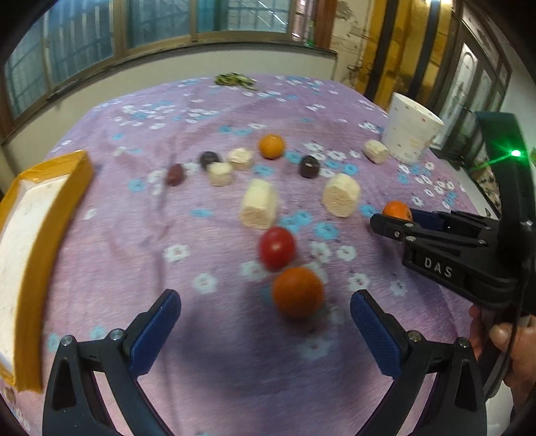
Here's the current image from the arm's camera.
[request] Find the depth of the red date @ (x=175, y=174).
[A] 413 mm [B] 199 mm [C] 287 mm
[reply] [B] 199 mm
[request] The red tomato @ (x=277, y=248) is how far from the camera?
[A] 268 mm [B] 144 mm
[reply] [B] 144 mm
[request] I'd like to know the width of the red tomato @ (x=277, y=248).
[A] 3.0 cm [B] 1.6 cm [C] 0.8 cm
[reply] [A] 3.0 cm
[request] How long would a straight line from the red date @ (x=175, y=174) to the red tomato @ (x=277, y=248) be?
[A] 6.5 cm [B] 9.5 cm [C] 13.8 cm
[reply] [C] 13.8 cm
